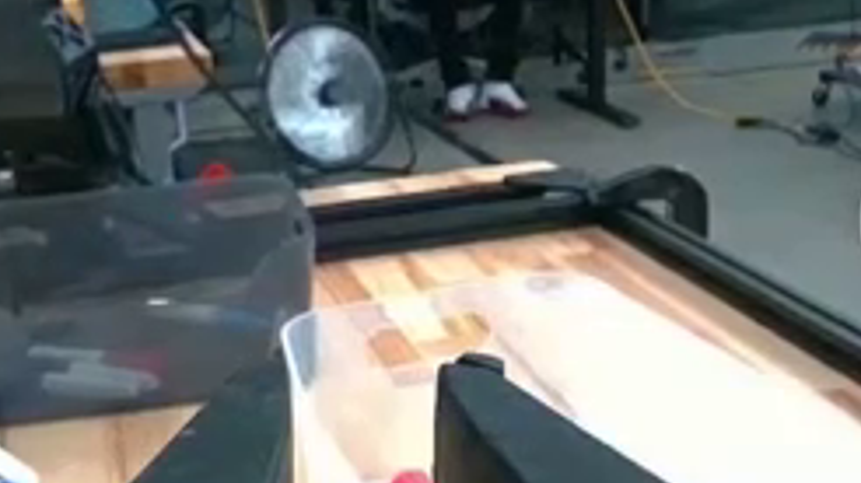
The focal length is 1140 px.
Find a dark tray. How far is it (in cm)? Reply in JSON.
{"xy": [113, 299], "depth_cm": 55.2}
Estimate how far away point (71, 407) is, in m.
0.571
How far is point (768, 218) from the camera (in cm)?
311.0
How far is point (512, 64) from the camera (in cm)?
411.5
